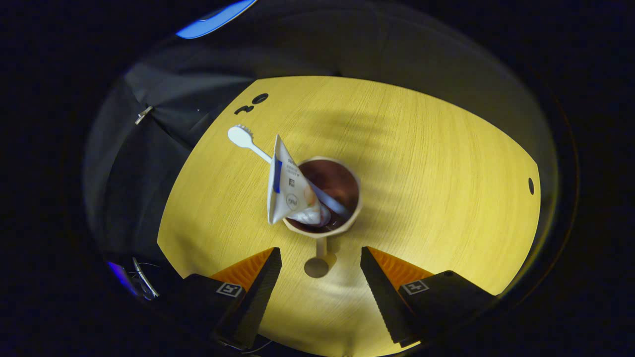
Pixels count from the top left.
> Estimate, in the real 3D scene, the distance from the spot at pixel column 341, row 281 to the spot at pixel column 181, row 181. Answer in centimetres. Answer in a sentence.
From the spot at pixel column 341, row 281 to the spot at pixel column 181, row 181 it is 47.7 centimetres.
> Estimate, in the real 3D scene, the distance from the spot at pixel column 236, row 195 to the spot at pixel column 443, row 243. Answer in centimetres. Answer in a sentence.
From the spot at pixel column 236, row 195 to the spot at pixel column 443, row 243 it is 38.0 centimetres.
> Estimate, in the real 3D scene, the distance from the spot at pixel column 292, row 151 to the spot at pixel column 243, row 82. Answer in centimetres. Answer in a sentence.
From the spot at pixel column 292, row 151 to the spot at pixel column 243, row 82 it is 42.9 centimetres.
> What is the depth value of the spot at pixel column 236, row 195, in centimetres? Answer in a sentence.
The distance between the lens and the spot at pixel column 236, row 195 is 28.4 centimetres.
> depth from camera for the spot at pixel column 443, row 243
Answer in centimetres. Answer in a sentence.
The spot at pixel column 443, row 243 has a depth from the camera of 17.3 centimetres.
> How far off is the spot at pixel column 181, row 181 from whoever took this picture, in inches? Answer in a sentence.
The distance between the lens and the spot at pixel column 181, row 181 is 13.2 inches.
